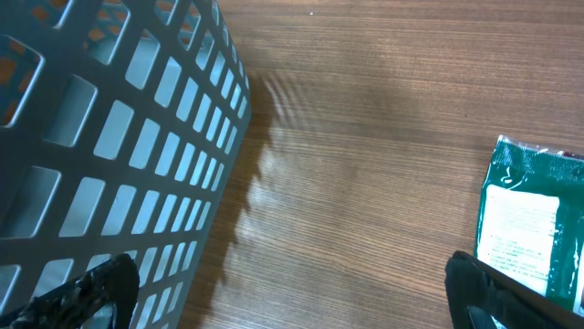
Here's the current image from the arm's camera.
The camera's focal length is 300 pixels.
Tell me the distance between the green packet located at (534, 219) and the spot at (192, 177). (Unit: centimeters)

approx. 29.9 centimeters

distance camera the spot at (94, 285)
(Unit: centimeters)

approx. 7.1 centimeters

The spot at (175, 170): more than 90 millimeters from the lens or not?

yes

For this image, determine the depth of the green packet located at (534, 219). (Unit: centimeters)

approx. 24.5 centimeters

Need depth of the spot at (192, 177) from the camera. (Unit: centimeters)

approx. 27.6 centimeters

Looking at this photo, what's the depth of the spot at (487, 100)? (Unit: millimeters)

approx. 288 millimeters

